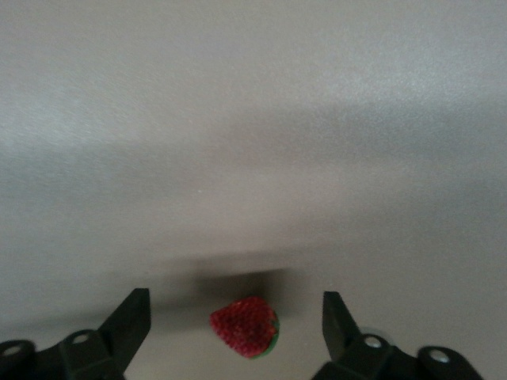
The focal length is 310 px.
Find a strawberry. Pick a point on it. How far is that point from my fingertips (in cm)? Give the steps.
Where the fingertips would meet: pixel (236, 309), depth: about 16.4 cm
Strawberry: pixel (245, 324), depth: about 16.1 cm
Ahead = object depth - fingertip depth = 16.1 - 16.4 = -0.3 cm
Right of the fingertips: about 0.5 cm
Down from the fingertips: about 0.7 cm
Straight-line distance = sqrt(ahead^2 + right^2 + down^2) = sqrt((-0.3)^2 + 0.5^2 + 0.7^2) = 0.9 cm
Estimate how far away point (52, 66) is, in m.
0.150
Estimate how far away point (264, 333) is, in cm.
16.2
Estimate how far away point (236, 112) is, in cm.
15.9
